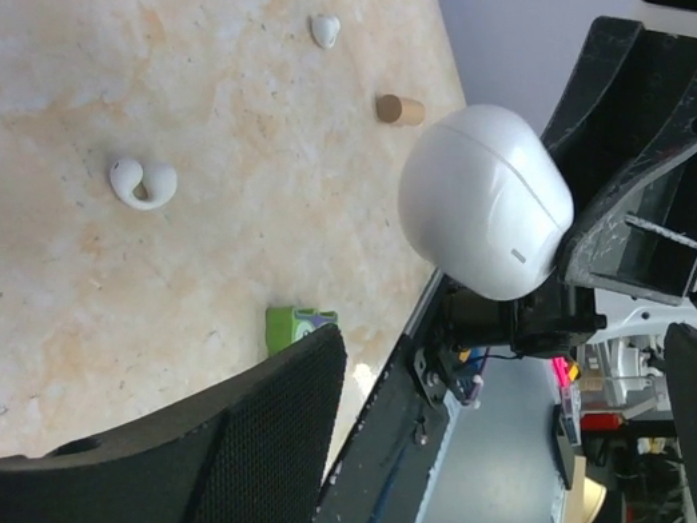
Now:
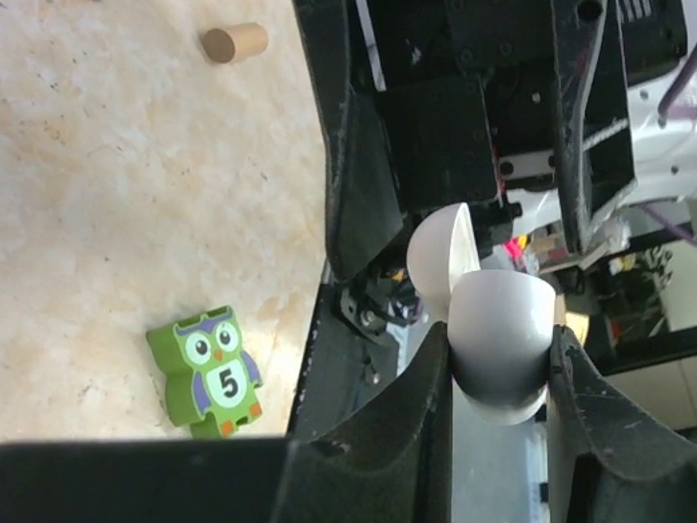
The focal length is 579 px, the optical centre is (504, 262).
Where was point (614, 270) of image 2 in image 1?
[642, 449]
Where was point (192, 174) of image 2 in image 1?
[339, 197]
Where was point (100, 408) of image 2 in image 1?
[216, 355]
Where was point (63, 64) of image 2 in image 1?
[284, 81]
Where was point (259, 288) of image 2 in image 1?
[356, 313]
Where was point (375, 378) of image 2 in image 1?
[423, 439]
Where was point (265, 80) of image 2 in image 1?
[409, 149]
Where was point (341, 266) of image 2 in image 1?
moved
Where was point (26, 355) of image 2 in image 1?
[184, 283]
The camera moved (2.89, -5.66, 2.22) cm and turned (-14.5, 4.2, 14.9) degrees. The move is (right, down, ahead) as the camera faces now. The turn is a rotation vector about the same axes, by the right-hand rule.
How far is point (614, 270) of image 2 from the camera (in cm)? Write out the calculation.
In image 1: (642, 449)
Lens distortion: small
Without the rotation = (642, 449) rotated by (14.5, -4.2, -14.9) degrees = (616, 263)
Shift in y = 263 - 270 = -7 px, too small to triangulate
Depth ≈ 559.4 cm
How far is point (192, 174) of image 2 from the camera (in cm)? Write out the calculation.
In image 1: (339, 197)
Lens distortion: small
Without the rotation = (339, 197) rotated by (14.5, -4.2, -14.9) degrees = (250, 94)
Shift in y = 94 - 174 = -80 px
Pixels from centre = 94 - 262 = -168 px
Depth = (focal length · move down - pixels from centre · move ahead) / shift = (579 · (-5.66) - (-168) · 2.22) / (-80) = (-3277.14 - (-372.96)) / (-80) = -2904.18 / (-80) = 36.3 cm
